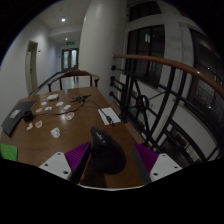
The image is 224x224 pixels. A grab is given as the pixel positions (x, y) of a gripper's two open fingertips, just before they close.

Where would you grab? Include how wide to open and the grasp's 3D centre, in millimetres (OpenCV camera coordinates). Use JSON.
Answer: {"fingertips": [[103, 120], [113, 118]], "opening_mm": 40, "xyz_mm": [-14, 27, 314]}

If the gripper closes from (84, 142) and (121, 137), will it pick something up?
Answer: Yes

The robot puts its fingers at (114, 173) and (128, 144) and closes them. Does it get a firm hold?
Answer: No

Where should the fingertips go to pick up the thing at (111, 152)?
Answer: [[91, 160], [109, 134]]

